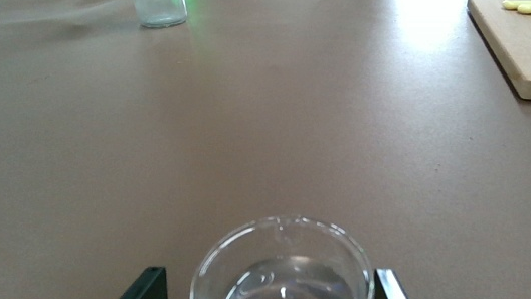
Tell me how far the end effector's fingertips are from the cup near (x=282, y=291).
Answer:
14 mm
